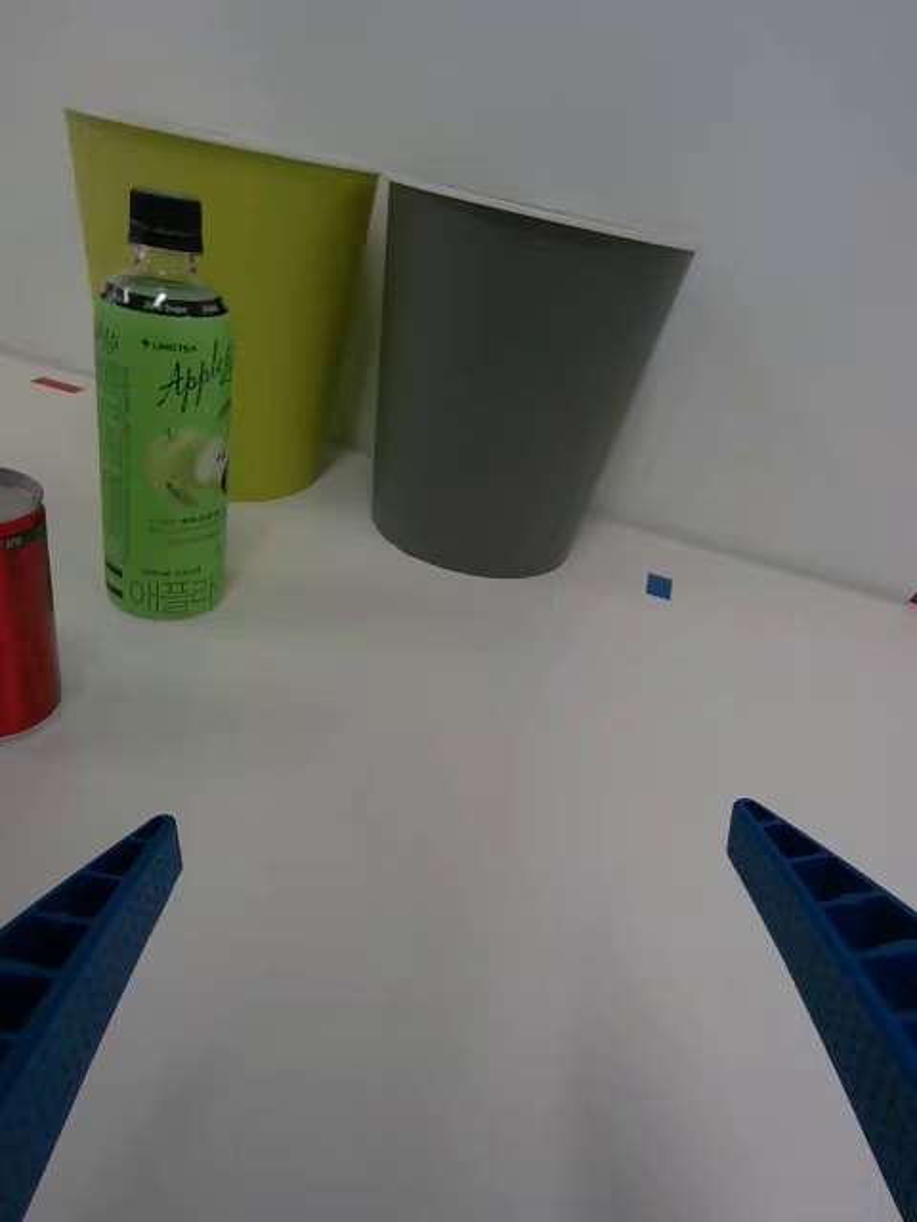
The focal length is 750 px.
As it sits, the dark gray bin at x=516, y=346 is 22.0 cm tall.
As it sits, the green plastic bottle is 20.2 cm tall.
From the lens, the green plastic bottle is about 33.1 cm away.
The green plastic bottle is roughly 6.1 cm across.
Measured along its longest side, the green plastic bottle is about 20.5 cm.
